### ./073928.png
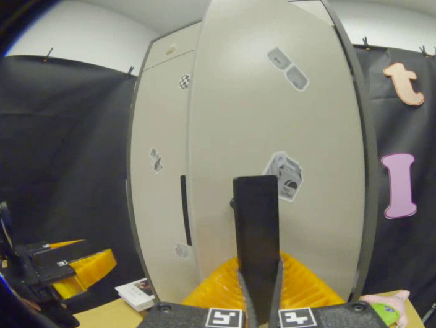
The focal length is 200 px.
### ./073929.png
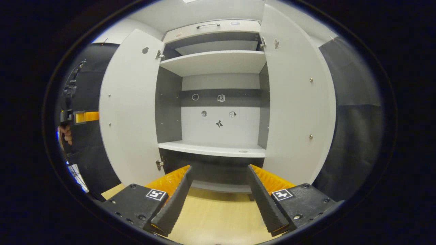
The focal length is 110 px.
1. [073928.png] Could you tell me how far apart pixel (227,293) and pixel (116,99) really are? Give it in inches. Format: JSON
{"estimate_in": 44.5}
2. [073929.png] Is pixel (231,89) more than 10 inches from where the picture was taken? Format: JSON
{"estimate": true}
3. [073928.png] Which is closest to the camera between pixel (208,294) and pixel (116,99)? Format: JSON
{"estimate": "pixel (208,294)"}
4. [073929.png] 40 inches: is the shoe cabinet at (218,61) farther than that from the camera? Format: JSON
{"estimate": false}
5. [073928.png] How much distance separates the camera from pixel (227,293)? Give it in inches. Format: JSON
{"estimate_in": 3.2}
